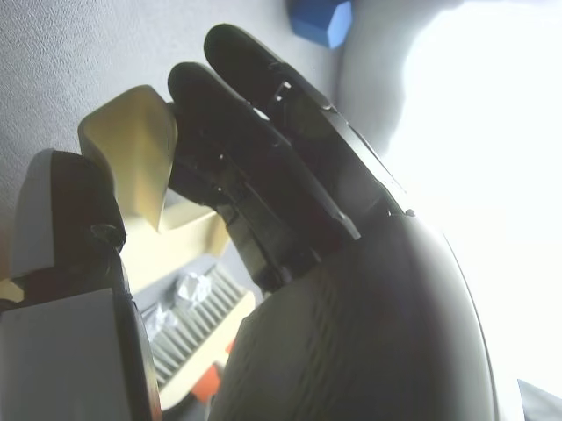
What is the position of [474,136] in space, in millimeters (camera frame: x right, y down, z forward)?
(196, -99, 326)

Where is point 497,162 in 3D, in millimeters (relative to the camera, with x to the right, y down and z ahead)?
(228, -71, 334)

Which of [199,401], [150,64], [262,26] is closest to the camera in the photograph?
[150,64]

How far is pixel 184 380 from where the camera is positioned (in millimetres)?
323

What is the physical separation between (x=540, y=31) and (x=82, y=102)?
0.342 m

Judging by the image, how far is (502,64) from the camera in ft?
0.876

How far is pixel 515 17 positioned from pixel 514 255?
0.305m

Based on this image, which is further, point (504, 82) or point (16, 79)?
point (504, 82)

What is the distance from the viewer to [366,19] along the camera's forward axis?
290 mm

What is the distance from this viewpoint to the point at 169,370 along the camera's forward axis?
0.308m

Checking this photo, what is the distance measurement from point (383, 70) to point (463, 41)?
0.079 m

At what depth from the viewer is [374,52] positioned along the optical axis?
0.307 meters

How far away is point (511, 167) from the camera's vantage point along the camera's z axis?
1.081ft

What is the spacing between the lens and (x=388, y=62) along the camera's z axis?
308 millimetres

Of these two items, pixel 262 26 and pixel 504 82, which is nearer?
pixel 262 26

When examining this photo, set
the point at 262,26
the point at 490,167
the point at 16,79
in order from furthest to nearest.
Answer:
the point at 490,167, the point at 262,26, the point at 16,79

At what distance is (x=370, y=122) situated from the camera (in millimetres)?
367

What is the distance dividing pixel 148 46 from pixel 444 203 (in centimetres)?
38.9

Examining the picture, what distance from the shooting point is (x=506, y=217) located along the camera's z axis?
14.85 inches

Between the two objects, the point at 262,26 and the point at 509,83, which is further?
the point at 509,83

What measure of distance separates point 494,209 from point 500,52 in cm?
19.4

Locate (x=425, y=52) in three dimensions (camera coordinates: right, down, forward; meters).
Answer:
(0.124, -0.171, 0.286)

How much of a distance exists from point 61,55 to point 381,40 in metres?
0.280
